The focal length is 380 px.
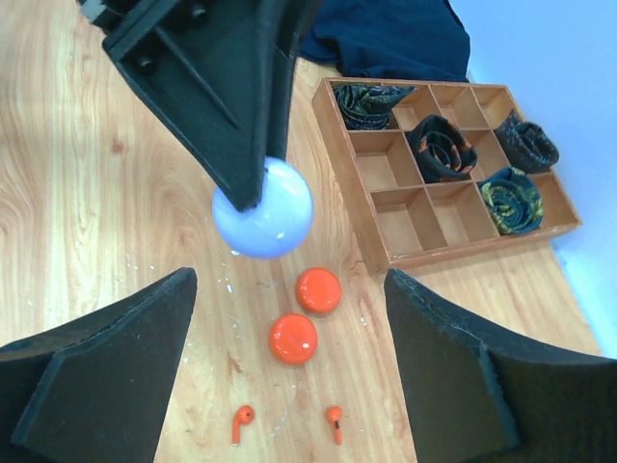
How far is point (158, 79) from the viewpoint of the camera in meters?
0.158

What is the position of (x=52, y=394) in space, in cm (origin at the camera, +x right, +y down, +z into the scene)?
(-4.5, 2.9, 6.6)

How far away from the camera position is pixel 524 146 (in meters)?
0.521

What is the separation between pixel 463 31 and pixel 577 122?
0.250 m

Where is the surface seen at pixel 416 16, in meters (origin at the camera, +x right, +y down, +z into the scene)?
(0.194, -0.370, 0.649)

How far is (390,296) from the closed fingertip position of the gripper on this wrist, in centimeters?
4.0

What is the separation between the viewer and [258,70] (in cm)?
15.0

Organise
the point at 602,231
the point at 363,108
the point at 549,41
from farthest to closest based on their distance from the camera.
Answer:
the point at 549,41, the point at 602,231, the point at 363,108

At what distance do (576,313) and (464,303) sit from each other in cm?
19.6

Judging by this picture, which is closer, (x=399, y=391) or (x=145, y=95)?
(x=145, y=95)

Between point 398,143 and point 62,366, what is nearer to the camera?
point 62,366

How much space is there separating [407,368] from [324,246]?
0.324 m

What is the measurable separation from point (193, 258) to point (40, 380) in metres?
0.330

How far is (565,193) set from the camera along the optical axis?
0.556 m

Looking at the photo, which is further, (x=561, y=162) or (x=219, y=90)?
(x=561, y=162)

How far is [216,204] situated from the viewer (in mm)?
178

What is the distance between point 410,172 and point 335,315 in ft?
0.692

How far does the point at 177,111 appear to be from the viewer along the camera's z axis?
16.0 cm

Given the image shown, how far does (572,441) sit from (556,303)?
577 millimetres

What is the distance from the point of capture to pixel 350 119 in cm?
47.6

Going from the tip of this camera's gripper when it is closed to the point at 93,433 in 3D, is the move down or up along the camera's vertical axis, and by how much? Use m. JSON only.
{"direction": "down", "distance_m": 0.024}

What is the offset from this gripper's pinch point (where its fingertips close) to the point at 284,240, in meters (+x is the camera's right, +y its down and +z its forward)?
(-0.003, -0.014, 0.024)

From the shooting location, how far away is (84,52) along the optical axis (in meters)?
0.443

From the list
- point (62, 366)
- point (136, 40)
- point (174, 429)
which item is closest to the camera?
point (62, 366)

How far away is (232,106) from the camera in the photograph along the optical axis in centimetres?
15.7

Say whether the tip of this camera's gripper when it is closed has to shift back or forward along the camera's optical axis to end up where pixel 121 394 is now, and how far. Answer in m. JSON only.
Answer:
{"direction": "back", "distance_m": 0.059}

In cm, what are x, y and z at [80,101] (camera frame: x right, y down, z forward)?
(-25.2, -14.2, 41.6)
